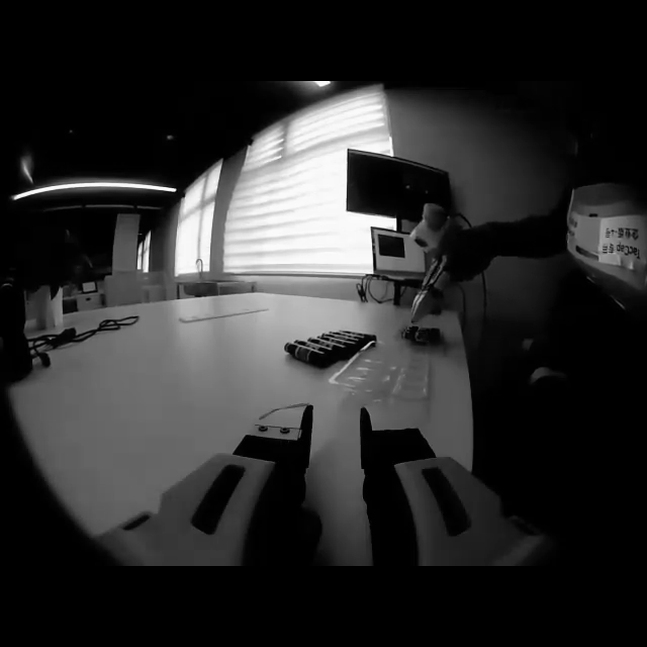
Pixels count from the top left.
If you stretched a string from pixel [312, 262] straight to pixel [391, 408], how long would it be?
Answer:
1.608 meters
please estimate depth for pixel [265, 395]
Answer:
0.211 meters
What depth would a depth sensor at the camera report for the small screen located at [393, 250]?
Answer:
1.044 meters
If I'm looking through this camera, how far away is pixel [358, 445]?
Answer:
0.133 meters
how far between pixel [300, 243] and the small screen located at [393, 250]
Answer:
0.926 meters
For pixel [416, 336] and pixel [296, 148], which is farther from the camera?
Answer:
pixel [296, 148]
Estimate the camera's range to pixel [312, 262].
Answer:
1.670 meters
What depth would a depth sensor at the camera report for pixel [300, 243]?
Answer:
1.706 meters
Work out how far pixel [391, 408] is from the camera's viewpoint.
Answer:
0.177 meters
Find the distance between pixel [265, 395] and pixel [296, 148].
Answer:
2.249 meters
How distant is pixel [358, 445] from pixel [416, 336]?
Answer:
0.286 meters
